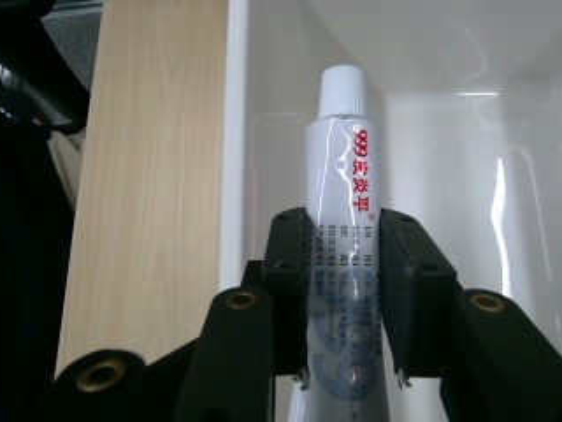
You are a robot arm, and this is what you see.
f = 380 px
Relative to the camera, the point at 230,129 sits at a depth of 12 cm.
The distance separating the point at 71,37 and the point at 215,327 is roughly 139 cm.
The image puts the point at 418,178 at a depth of 23 cm.
In the depth comparison of the point at 141,50 and the point at 215,327, the closer one is the point at 215,327.
Relative to the camera, the point at 197,87 is deeper than the point at 436,69 by 8 cm.
From the look of it, the point at 71,37 is 118 cm from the camera.
